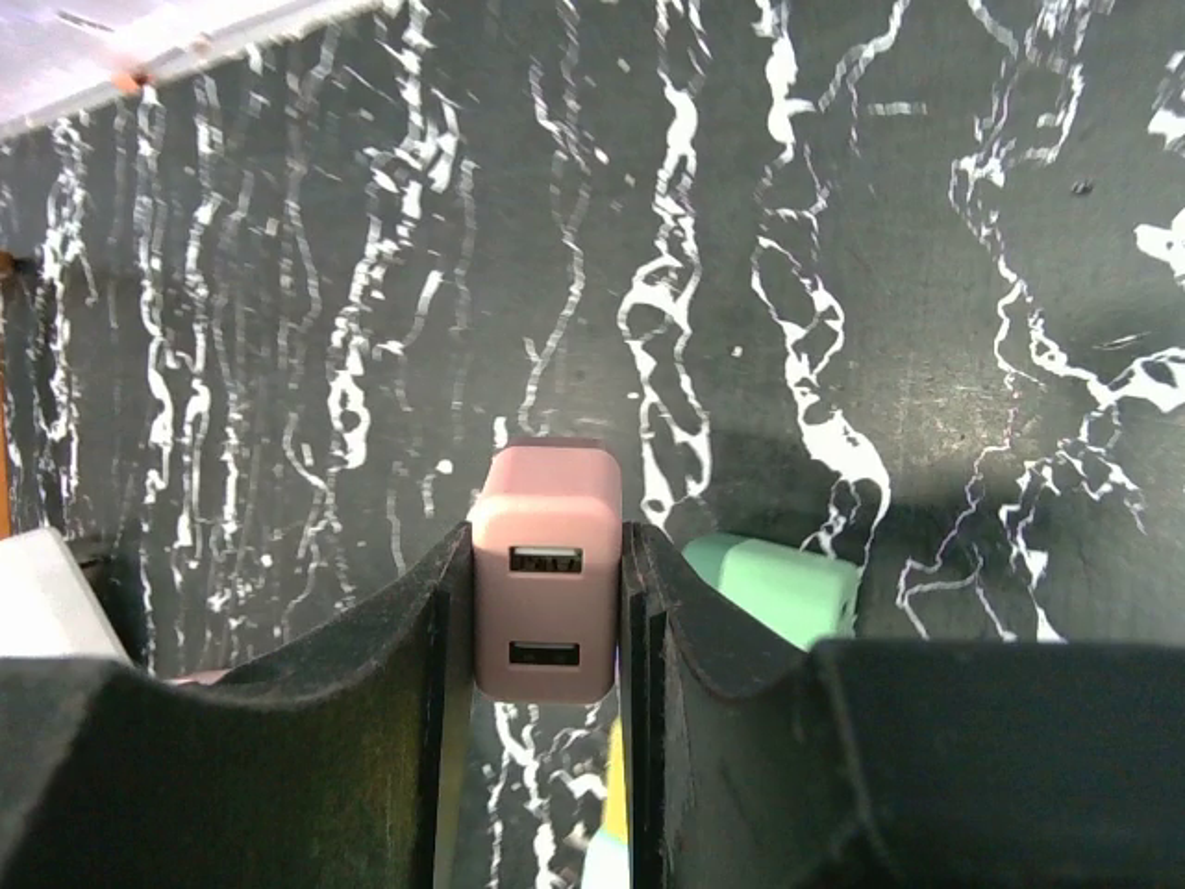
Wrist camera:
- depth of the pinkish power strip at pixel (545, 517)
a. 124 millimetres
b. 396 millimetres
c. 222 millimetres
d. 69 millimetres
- a.
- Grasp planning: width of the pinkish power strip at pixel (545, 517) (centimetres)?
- 2.5 centimetres
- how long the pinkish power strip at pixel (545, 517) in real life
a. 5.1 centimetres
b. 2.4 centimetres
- a.
